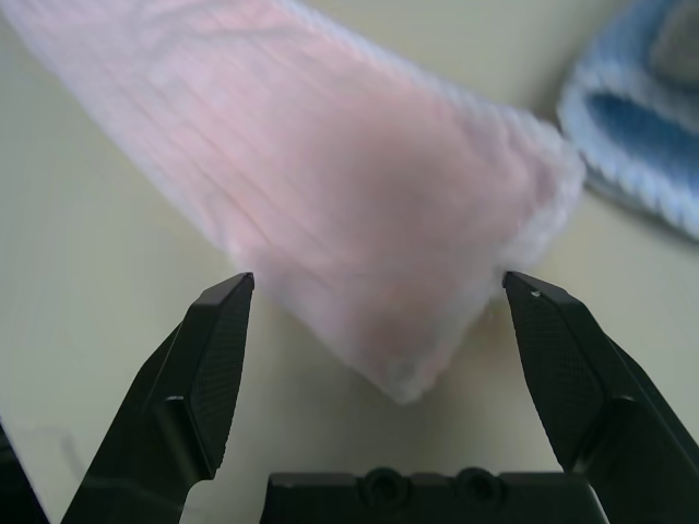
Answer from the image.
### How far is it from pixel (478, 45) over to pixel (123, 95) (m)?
0.197m

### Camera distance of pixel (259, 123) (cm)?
21.9cm

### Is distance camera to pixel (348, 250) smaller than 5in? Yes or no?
no

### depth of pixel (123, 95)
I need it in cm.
24.5cm

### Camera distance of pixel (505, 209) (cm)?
17.8cm

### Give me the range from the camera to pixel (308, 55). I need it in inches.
8.8in

